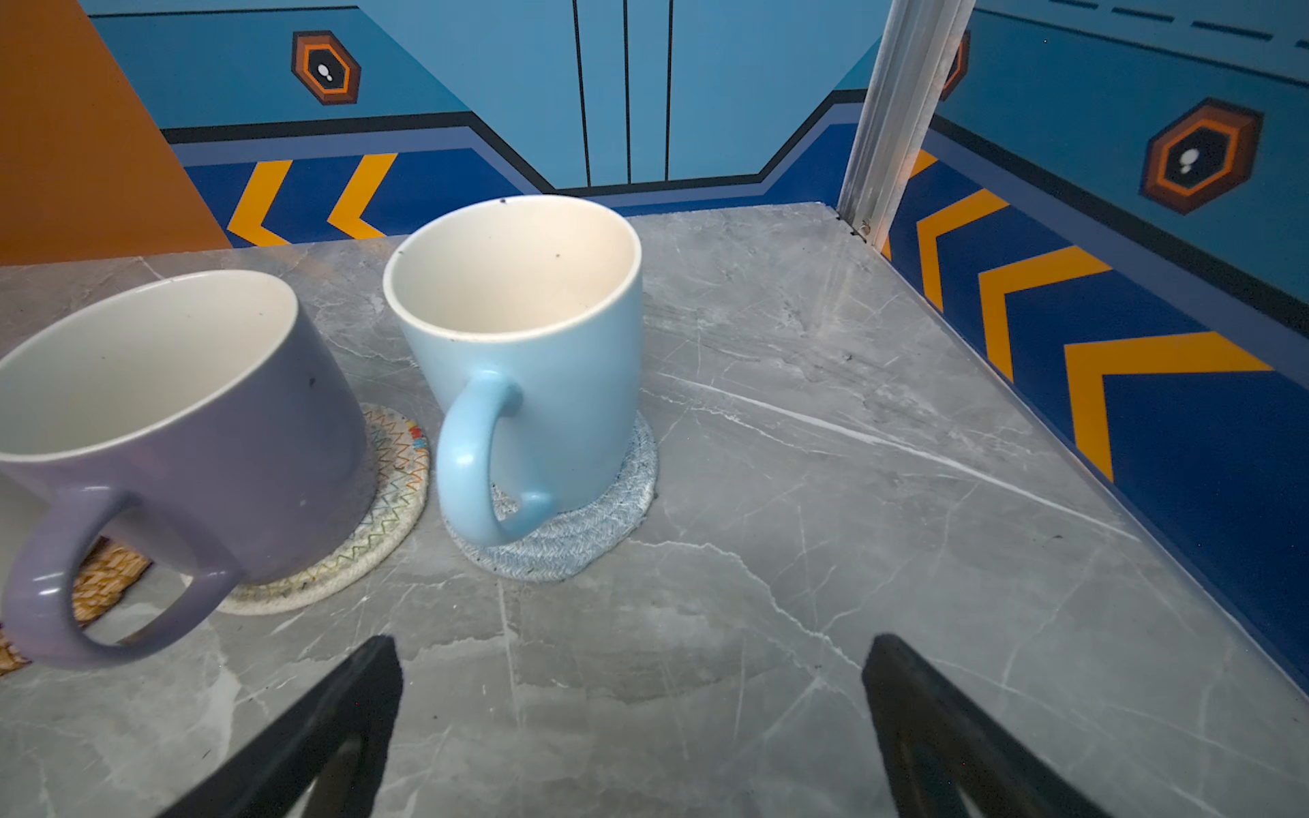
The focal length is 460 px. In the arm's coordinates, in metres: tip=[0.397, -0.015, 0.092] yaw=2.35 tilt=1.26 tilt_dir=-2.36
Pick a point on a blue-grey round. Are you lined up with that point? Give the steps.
Blue-grey round: at (566, 546)
Going straight down, the gripper lands at: (637, 750)
Offset right in the image ≈ -0.029 m
Offset up in the image ≈ 0.067 m
Image right, in the arm's axes = (cos(yaw), sin(yaw)) = (cos(2.35), sin(2.35)) = (-0.703, 0.711)
Image up, in the arm's axes = (-sin(yaw), cos(yaw)) = (-0.711, -0.703)
Move = offset right × image right + offset up × image up = -0.029 × (-0.703, 0.711) + 0.067 × (-0.711, -0.703) = (-0.027, -0.068) m
Goal = tip + move = (0.397, -0.015) + (-0.027, -0.068) = (0.370, -0.083) m
Length of the move = √((-0.027)² + (-0.068)²) = 0.073 m
Lined up (within 0.02 m)? 0.073 ≥ 0.02, so no
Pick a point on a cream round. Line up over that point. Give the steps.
Cream round: at (369, 546)
Going straight down, the gripper lands at: (637, 750)
Offset right in the image ≈ -0.114 m
Offset up in the image ≈ 0.068 m
Image right, in the arm's axes = (cos(yaw), sin(yaw)) = (cos(2.35), sin(2.35)) = (-0.703, 0.711)
Image up, in the arm's axes = (-sin(yaw), cos(yaw)) = (-0.711, -0.703)
Move = offset right × image right + offset up × image up = -0.114 × (-0.703, 0.711) + 0.068 × (-0.711, -0.703) = (0.032, -0.129) m
Goal = tip + move = (0.397, -0.015) + (0.032, -0.129) = (0.429, -0.144) m
Length of the move = √(0.032² + (-0.129)²) = 0.133 m
Lined up before moving (within 0.02 m)? 0.133 ≥ 0.02, so no
